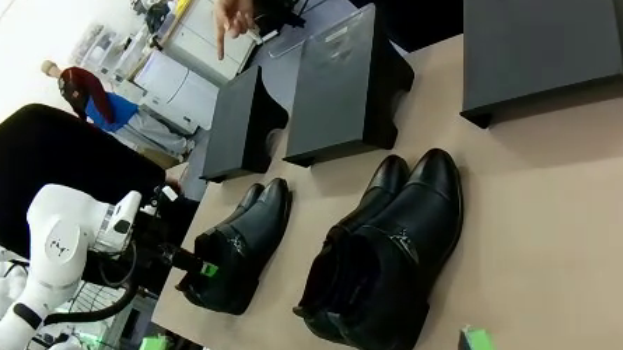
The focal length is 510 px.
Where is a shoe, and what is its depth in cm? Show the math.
Location: (241, 244)
Endpoints: (212, 228), (268, 256)
Size in pixels = √((268 − 212)² + (256 − 228)²) = 63 px
Physical size ≈ 11.5 cm
Distance from the camera = focal length × physical size ÷ size in pixels = 510 × 11.5 ÷ 63 = 93.1 cm
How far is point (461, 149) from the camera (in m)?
0.650
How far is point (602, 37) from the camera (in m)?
0.433
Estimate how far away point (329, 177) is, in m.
0.883
